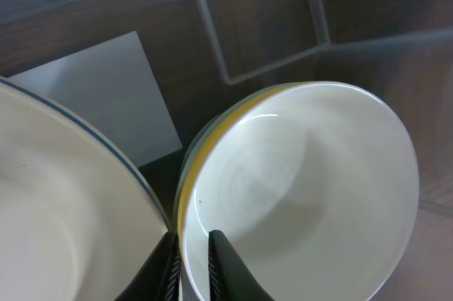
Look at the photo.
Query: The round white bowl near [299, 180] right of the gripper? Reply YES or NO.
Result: YES
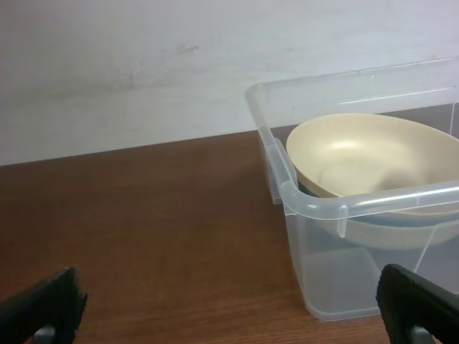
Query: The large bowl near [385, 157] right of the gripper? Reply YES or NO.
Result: YES
